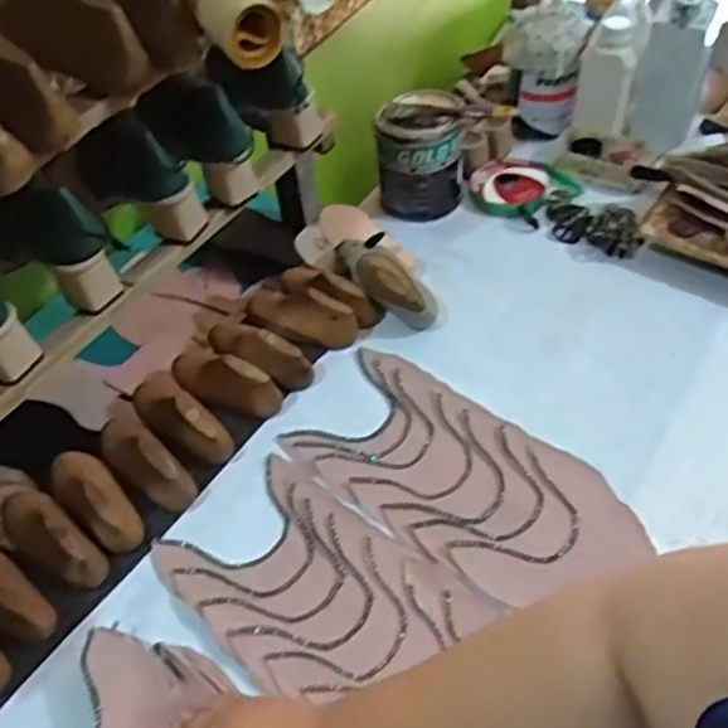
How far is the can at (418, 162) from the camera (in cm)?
97.9
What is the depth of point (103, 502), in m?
0.72
